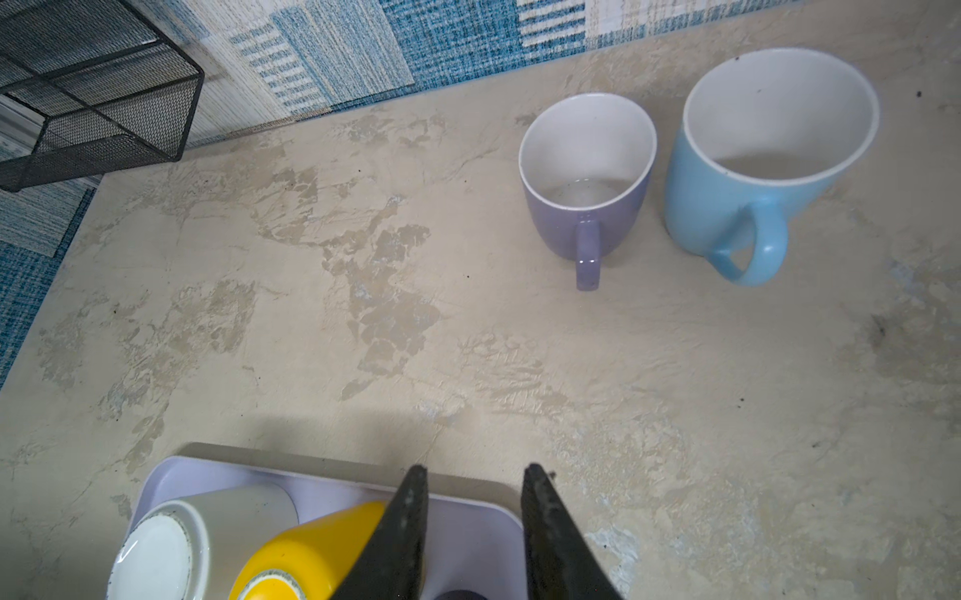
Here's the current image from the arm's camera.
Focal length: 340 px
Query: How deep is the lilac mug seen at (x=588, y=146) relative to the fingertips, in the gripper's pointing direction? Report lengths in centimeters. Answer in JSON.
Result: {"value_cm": 23.0}
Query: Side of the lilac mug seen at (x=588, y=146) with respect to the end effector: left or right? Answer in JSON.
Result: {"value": "right"}
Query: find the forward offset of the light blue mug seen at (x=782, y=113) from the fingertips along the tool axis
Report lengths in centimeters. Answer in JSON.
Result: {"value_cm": 16.7}
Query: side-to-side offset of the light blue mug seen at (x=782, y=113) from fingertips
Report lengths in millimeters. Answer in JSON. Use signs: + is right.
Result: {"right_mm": 190}
